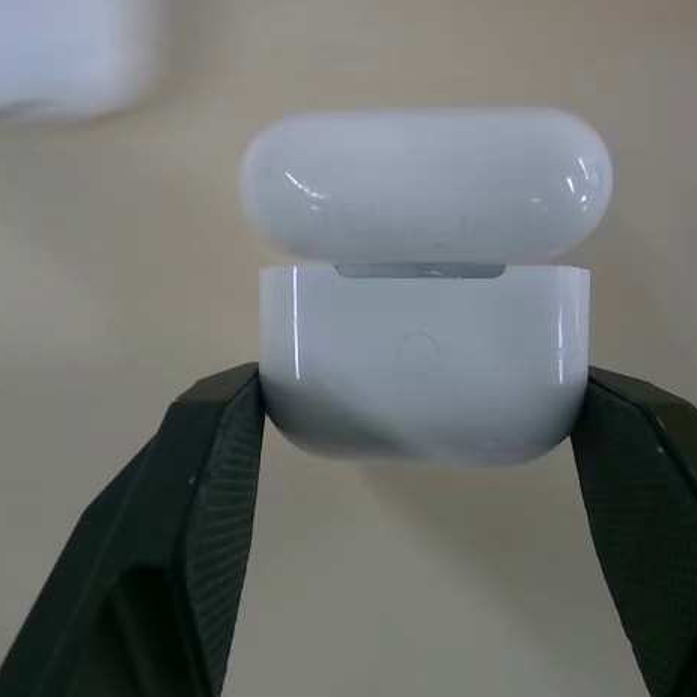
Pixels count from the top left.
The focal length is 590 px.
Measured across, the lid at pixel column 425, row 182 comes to 0.8 inches.
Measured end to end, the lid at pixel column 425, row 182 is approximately 2.0 inches.
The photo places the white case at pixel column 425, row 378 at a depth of 3.3 inches.
